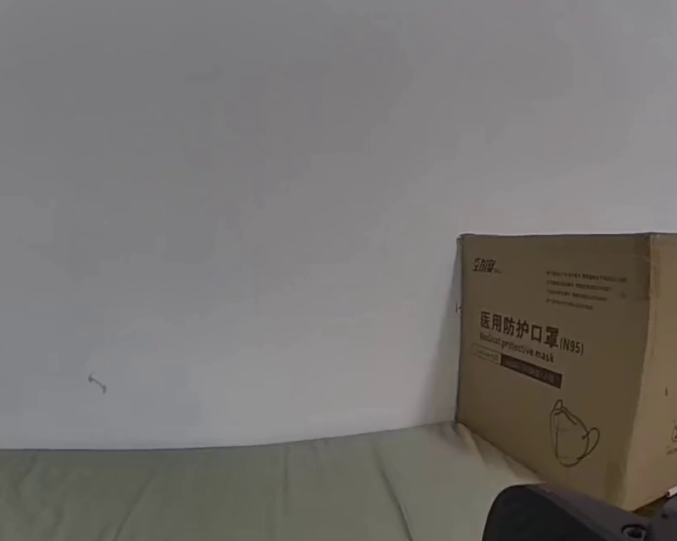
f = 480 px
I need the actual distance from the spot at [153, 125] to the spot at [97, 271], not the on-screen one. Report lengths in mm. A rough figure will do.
361
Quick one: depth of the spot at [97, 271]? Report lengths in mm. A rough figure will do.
982
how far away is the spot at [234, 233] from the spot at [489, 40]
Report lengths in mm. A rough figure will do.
919
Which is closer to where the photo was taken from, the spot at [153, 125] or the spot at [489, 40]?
spot at [153, 125]
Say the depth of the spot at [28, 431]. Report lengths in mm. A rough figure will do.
937
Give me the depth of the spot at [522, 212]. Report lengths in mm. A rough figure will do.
1333
